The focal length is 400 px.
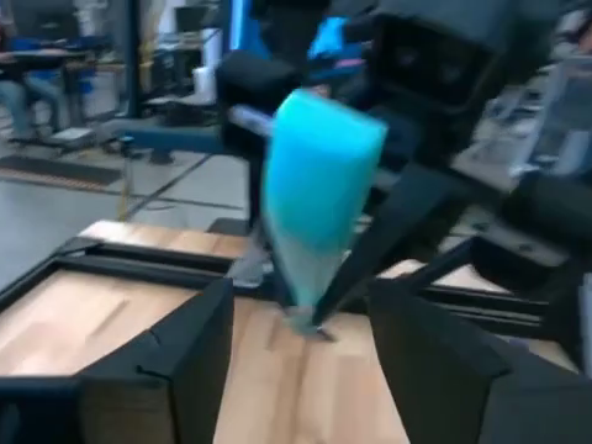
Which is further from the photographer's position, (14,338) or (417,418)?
(14,338)

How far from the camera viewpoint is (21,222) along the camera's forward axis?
2.519m

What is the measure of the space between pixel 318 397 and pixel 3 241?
260.0 centimetres

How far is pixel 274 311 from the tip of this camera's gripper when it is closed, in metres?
0.453

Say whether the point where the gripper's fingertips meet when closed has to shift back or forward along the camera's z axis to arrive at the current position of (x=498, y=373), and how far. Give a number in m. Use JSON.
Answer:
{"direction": "back", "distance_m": 0.048}

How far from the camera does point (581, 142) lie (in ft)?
7.307

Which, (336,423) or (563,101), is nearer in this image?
(336,423)

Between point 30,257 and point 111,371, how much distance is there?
256.3 cm

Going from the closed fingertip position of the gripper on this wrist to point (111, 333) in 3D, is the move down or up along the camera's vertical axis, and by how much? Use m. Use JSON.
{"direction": "down", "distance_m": 0.121}

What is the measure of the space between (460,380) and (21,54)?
15.071 ft

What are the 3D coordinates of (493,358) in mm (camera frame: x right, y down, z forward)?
(32, 22, 66)

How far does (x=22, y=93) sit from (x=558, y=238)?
4.667 meters

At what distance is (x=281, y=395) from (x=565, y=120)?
2562 millimetres

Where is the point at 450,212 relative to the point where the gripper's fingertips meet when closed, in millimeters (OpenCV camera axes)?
(62, -24, 60)

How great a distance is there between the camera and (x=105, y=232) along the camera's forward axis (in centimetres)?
70.4

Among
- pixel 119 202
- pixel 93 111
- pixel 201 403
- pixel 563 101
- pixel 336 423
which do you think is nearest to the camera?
pixel 201 403

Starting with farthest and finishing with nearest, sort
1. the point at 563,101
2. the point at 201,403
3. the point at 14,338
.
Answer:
the point at 563,101 → the point at 14,338 → the point at 201,403

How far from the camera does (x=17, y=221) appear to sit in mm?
2515

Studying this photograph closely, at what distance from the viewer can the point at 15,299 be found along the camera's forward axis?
522mm

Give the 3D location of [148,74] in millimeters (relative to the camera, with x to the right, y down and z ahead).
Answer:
(-368, -367, 968)

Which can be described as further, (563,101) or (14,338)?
(563,101)

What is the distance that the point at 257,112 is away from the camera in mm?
207

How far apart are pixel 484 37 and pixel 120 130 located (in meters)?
0.937

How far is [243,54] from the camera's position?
0.642 ft

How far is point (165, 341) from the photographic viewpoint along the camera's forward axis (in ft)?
0.223

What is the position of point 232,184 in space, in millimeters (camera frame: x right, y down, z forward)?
(-536, -313, 3306)

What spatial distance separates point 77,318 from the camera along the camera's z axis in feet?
1.652
